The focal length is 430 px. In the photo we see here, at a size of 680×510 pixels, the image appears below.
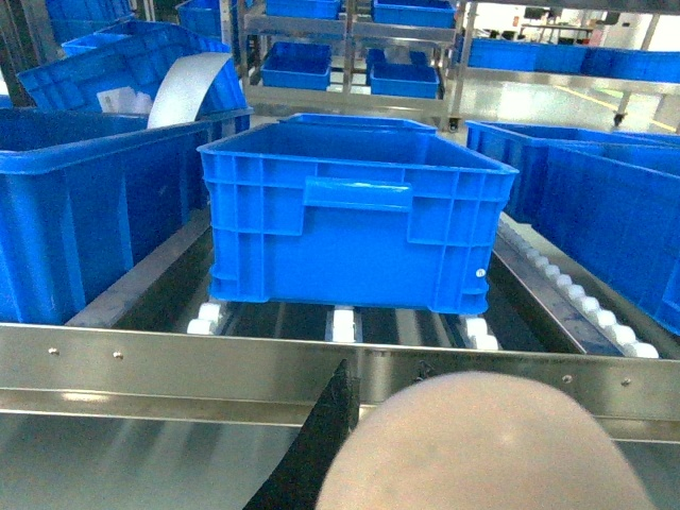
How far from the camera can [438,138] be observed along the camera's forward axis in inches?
28.84

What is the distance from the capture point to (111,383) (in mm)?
385

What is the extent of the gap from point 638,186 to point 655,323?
17.7 centimetres

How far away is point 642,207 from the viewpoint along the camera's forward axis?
1.753 ft

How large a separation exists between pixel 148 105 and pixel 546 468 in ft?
2.94

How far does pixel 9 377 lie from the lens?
0.38m

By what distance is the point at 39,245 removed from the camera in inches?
13.84

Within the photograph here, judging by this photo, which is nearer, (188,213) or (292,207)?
(292,207)

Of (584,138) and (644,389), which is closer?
(644,389)

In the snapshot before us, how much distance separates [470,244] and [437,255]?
3.5 centimetres

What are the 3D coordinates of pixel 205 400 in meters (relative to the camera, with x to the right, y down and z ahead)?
(-0.132, 0.123, 0.392)

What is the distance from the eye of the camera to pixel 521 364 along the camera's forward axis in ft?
1.25

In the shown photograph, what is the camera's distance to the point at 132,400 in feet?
1.29

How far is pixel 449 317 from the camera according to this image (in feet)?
1.64

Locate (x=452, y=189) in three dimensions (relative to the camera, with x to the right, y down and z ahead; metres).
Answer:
(0.097, -0.073, 0.411)

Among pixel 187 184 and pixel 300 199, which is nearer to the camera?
pixel 300 199

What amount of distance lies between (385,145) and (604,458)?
0.78 metres

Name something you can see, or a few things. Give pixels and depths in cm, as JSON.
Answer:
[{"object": "tray", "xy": [356, 244], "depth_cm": 43.8}]
